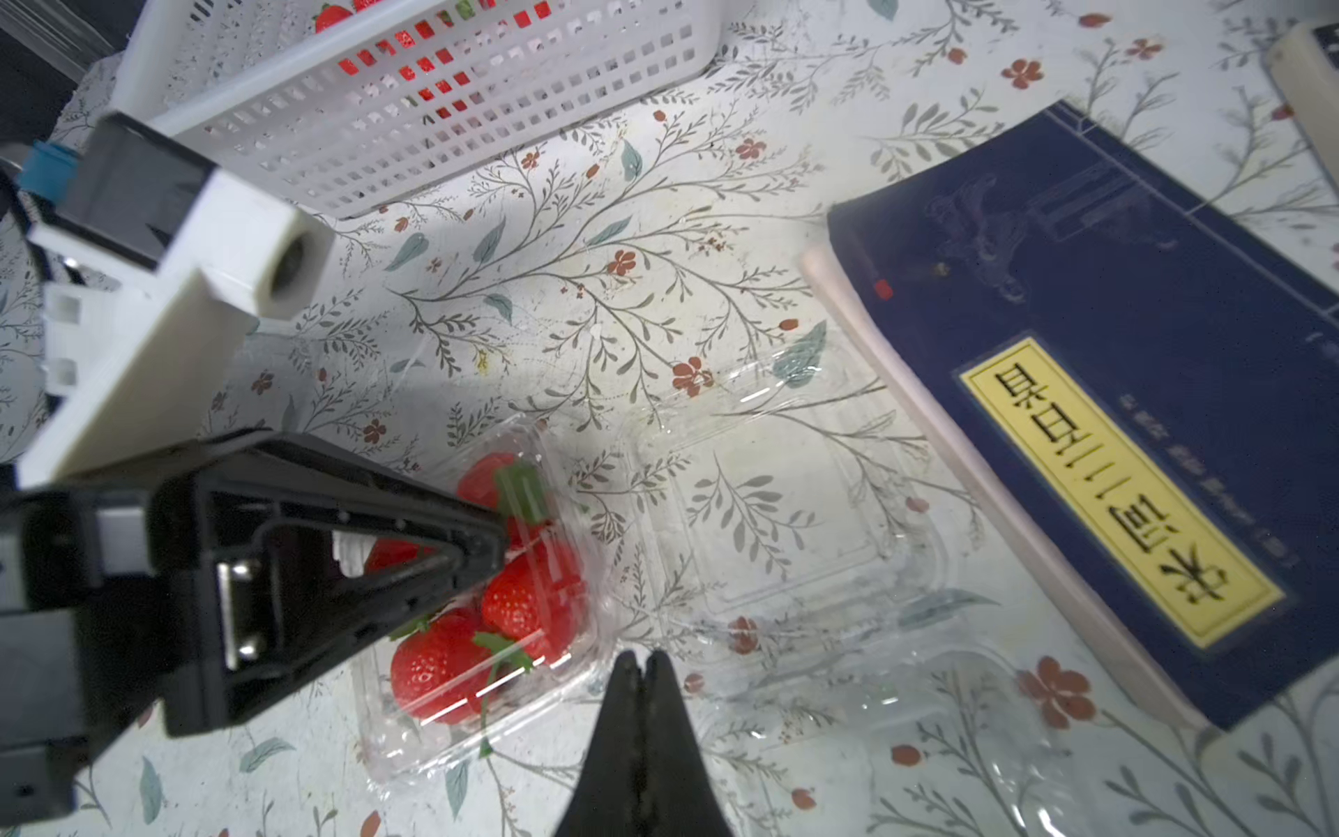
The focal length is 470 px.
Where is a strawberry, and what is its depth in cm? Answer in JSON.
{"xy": [434, 658], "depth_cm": 17.0}
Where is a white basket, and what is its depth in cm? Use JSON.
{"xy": [351, 114], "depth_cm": 24.5}
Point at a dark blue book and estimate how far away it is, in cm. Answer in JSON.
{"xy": [1123, 347], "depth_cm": 16.2}
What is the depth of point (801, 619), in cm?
17.7
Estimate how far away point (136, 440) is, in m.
0.122
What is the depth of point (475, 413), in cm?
24.8
